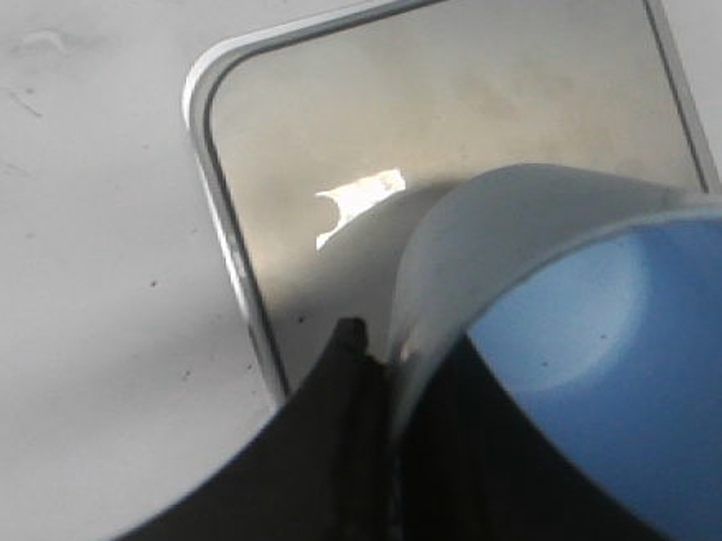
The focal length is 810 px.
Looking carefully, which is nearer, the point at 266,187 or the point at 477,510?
the point at 477,510

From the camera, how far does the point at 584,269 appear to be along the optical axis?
19.2cm

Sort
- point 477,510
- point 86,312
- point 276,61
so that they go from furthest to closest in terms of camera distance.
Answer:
point 86,312 → point 276,61 → point 477,510

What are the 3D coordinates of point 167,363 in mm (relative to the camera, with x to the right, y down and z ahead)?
(-59, 28, 256)

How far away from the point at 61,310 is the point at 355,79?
114 millimetres

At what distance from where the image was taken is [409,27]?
220mm

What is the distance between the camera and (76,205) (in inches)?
9.90

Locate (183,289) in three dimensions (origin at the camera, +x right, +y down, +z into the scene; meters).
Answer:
(-0.055, 0.006, 0.256)

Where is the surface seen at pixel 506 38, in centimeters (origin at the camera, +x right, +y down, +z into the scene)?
(4.1, -6.6, 22.3)

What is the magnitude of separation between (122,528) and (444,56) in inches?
6.66

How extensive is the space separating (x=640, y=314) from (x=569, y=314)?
1.6 cm

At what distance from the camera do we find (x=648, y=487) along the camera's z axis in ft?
0.558

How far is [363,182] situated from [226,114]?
0.041m

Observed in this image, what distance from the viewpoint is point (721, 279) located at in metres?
0.176

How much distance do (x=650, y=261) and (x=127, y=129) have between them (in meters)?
0.159

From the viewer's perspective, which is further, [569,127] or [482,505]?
[569,127]

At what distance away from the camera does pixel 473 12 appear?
22.2 centimetres

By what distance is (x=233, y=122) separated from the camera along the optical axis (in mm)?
217

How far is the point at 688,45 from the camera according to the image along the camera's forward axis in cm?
27.0

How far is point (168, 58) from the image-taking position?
252 millimetres

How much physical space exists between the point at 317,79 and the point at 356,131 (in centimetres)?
1.8

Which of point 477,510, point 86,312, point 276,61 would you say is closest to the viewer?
point 477,510

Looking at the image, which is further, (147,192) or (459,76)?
(147,192)
